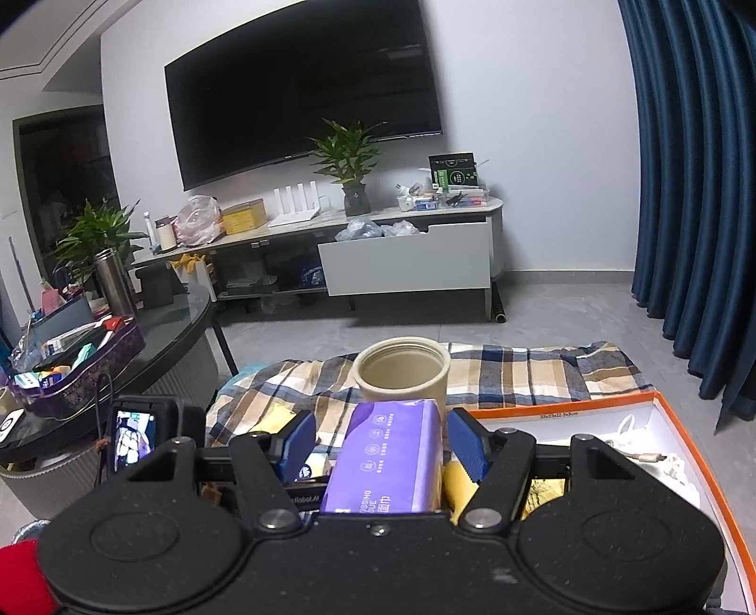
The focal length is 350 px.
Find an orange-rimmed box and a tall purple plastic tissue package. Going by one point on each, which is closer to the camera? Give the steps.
Orange-rimmed box: at (566, 411), depth ≈ 30.7 cm
Tall purple plastic tissue package: at (391, 459), depth ≈ 22.0 cm
Comparison: 22.0 < 30.7
Closer to the camera: tall purple plastic tissue package
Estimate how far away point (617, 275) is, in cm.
147.8
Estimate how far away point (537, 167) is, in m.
1.34
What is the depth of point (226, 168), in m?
1.57
